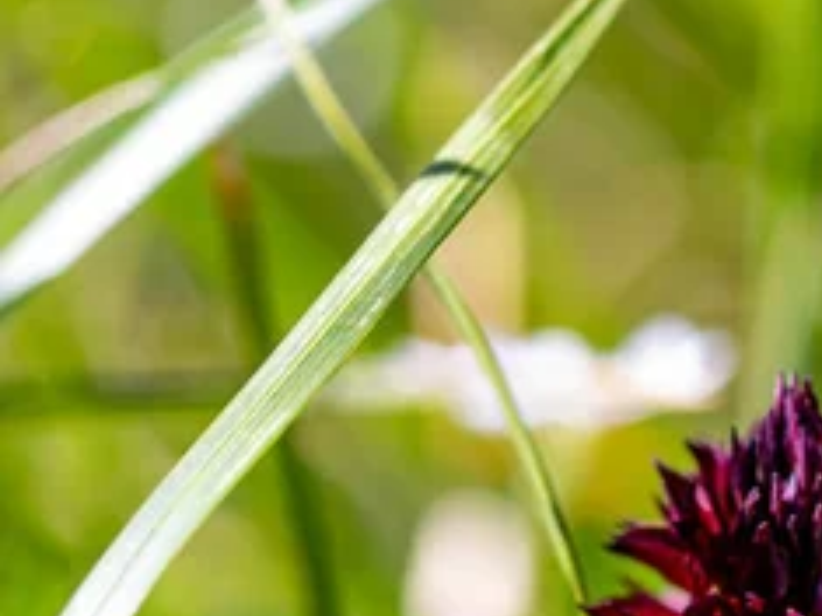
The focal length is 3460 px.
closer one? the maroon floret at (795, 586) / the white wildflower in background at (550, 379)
The maroon floret

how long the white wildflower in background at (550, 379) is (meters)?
Approx. 0.028 meters

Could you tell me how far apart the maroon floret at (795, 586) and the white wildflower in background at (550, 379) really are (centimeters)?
Approx. 8.6 centimeters

